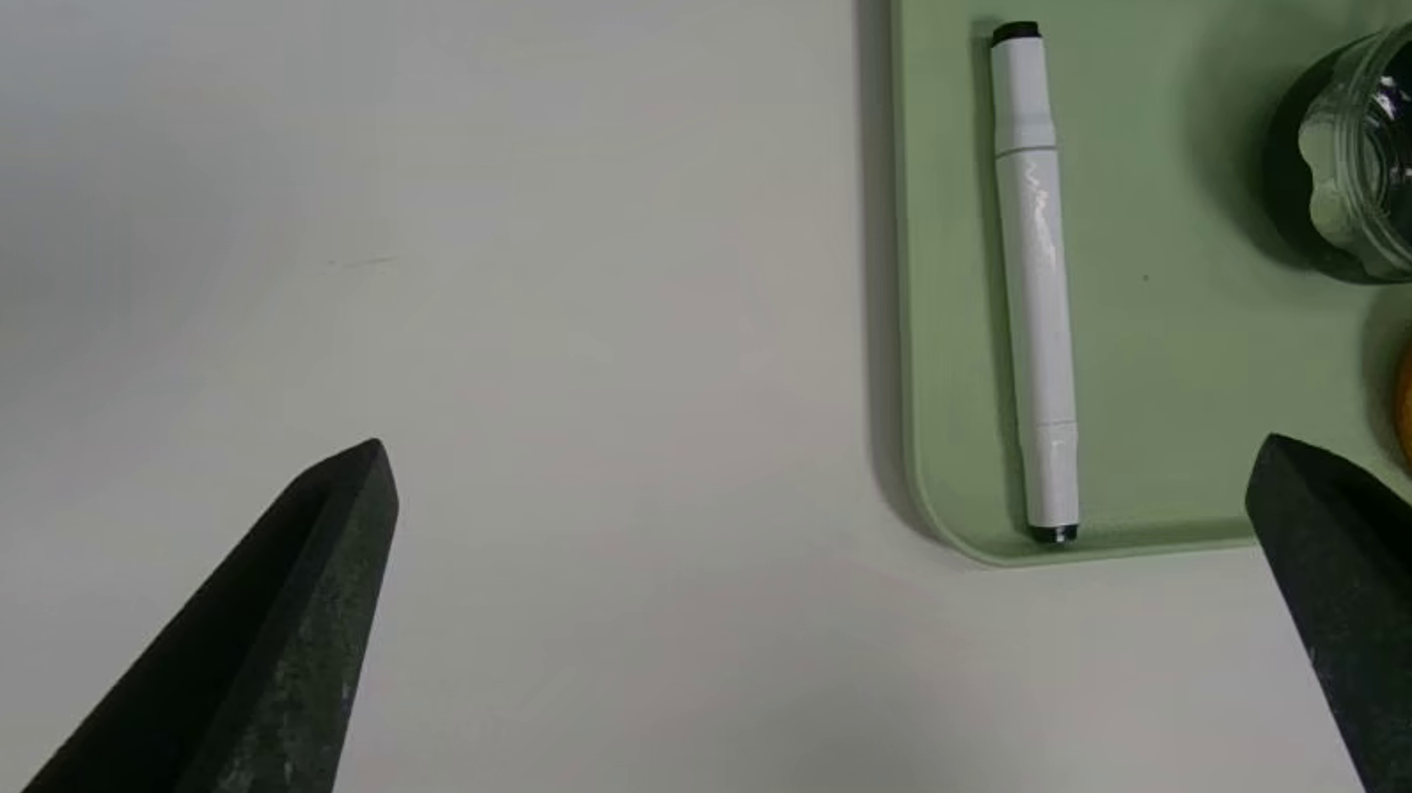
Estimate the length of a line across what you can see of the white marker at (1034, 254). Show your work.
Physical size ≈ 15.5 cm
Edge pixels: (1013, 24), (1061, 543)
Apparent size = √((1061 - 1013)² + (543 - 24)²) = 521 px
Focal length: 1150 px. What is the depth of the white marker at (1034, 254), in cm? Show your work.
Distance = focal length · physical size / apparent size = 1150 · 15.5 / 521 = 34.2 cm
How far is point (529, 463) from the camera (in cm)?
32.3
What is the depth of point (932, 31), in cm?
34.1
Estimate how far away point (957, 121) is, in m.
0.346
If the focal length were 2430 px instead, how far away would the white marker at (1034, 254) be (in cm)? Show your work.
Distance = focal length · physical size / apparent size = 2430 · 15.5 / 521 = 72.3 cm
